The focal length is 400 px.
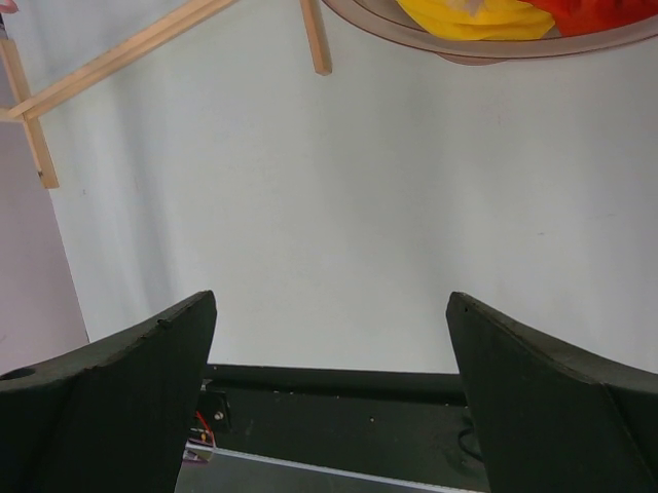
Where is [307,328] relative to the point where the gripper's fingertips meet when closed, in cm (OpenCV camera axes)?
(-3.6, 9.6, 42.6)

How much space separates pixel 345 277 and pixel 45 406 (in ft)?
1.559

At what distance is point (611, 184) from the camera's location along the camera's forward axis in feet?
1.277

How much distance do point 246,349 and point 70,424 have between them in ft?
1.930

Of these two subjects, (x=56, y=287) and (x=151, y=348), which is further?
(x=56, y=287)

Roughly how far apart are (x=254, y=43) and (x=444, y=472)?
0.618 m

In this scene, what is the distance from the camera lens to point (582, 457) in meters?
0.069

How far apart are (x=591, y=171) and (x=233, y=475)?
2.334 feet

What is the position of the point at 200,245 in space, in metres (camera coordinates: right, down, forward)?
(-0.209, -0.005, 0.633)

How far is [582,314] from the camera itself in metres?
0.423

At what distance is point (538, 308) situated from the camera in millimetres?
440

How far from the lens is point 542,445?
81 millimetres

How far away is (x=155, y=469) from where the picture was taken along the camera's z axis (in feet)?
0.327

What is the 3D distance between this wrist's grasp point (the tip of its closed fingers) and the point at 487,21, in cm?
28.7

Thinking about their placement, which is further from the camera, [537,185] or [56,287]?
[56,287]

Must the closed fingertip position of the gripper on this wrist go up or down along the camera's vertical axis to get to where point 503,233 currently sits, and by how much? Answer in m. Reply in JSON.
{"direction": "up", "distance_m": 0.034}

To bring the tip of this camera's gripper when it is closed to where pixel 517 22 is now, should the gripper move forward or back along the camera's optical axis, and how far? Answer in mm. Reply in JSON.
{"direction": "forward", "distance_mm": 169}

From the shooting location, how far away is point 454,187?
1.486ft

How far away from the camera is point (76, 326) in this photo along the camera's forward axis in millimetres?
838

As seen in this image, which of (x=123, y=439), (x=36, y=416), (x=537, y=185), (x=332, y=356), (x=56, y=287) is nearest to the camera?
(x=36, y=416)

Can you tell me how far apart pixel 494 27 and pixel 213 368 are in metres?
0.621

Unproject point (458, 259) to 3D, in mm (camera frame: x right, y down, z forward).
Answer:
(144, 12, 467)

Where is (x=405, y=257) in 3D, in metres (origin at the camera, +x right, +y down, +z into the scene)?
(0.088, 0.010, 0.493)

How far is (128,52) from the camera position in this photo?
0.596 m

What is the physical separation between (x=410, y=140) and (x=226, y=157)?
0.882 feet

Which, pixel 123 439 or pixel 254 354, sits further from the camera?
pixel 254 354

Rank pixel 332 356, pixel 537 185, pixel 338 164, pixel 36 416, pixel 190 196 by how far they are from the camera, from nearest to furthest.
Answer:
pixel 36 416
pixel 537 185
pixel 338 164
pixel 332 356
pixel 190 196
